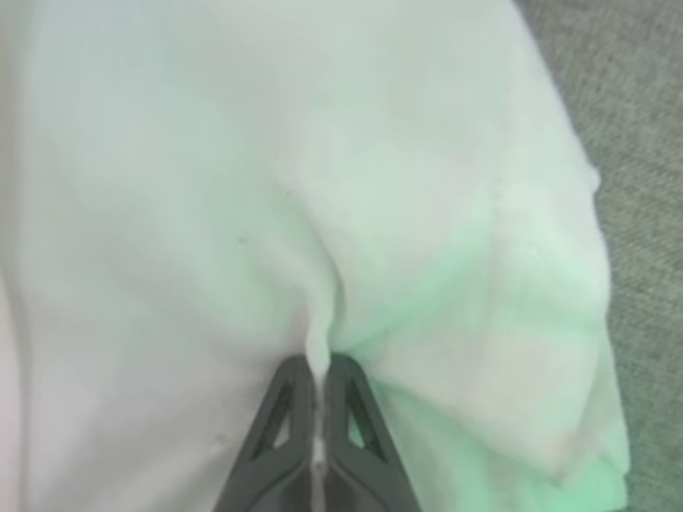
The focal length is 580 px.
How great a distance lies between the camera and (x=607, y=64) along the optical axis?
9.8cm

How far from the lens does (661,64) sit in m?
0.099

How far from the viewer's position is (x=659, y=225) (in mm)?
96

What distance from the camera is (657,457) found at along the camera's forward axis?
3.67 inches

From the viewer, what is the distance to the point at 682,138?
98 millimetres

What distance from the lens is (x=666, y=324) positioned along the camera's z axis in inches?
3.73

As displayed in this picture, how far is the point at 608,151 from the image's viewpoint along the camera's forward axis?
9.7 cm
